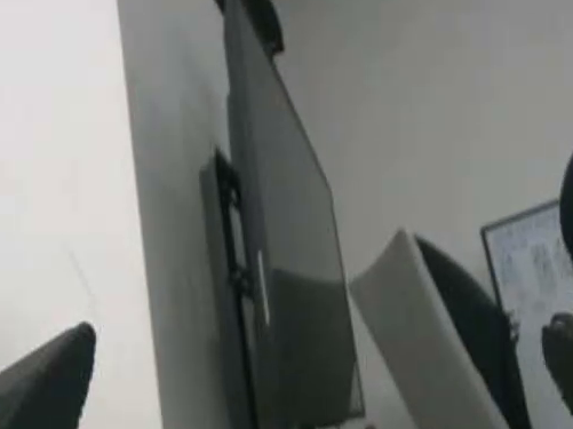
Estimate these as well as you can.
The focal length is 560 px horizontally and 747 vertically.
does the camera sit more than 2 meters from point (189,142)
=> No
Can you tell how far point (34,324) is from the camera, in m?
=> Point (34,324) sits about 0.95 meters away.
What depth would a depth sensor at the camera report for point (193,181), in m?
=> About 1.18 meters.
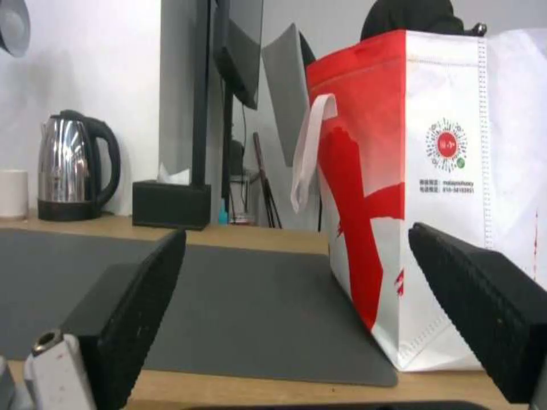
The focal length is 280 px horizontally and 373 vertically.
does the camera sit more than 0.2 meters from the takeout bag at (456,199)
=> Yes
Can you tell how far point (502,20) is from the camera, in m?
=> Point (502,20) sits about 2.70 meters away.
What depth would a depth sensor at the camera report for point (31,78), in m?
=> About 0.87 meters.
